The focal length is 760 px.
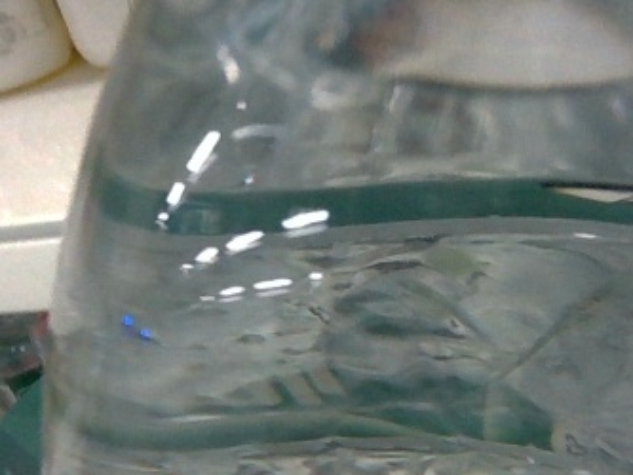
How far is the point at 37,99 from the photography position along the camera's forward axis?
0.395m

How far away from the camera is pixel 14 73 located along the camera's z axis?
40.8 cm

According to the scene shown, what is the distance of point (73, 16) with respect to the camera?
38.8cm

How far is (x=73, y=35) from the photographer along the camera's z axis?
1.321 ft
